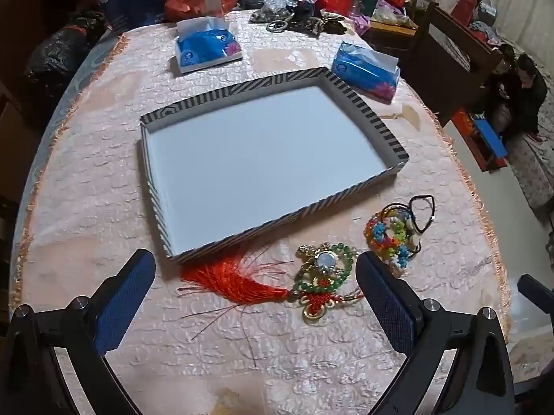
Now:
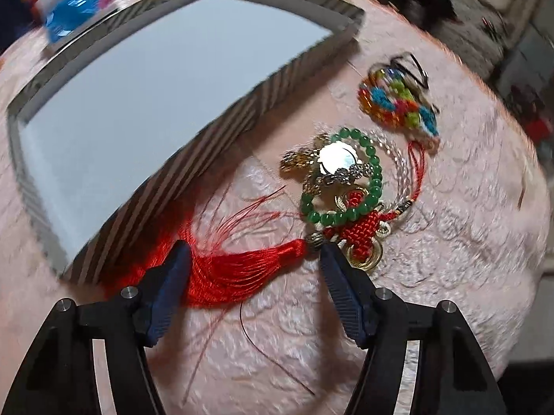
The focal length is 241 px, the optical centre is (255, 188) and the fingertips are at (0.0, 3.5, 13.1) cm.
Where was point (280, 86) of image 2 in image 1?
[319, 205]
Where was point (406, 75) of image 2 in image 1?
[409, 219]
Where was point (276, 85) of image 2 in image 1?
[316, 205]
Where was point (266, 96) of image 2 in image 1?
[308, 209]
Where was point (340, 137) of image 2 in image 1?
[336, 247]
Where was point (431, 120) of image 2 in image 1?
[405, 257]
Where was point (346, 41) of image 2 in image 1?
[387, 176]
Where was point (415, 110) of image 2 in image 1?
[396, 247]
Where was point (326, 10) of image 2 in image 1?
[385, 143]
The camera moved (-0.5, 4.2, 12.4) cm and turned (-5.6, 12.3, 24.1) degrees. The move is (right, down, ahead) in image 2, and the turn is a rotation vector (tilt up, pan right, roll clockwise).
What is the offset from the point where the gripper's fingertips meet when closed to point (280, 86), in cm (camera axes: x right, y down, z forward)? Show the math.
Same point in image 1: (319, 205)
Lens distortion: too large to triangulate
Depth ≈ 14.2 cm
Right of the camera ≈ 1.6 cm
Down from the camera ≈ -6.4 cm
From the fingertips = (right, down, depth) - fingertips = (1.6, -6.4, 14.2) - (0.0, 3.5, 13.1) = (1.6, -9.9, 1.1) cm
If I closed now, would that point be between the fingertips? no
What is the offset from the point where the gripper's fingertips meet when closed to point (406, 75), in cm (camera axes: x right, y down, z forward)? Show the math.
Same point in image 1: (409, 219)
Lens distortion: too large to triangulate
Depth ≈ 17.3 cm
Right of the camera ≈ 14.1 cm
Down from the camera ≈ -10.5 cm
From the fingertips = (right, down, depth) - fingertips = (14.1, -10.5, 17.3) - (0.0, 3.5, 13.1) = (14.1, -14.0, 4.2) cm
If I closed now, would that point be between the fingertips? no
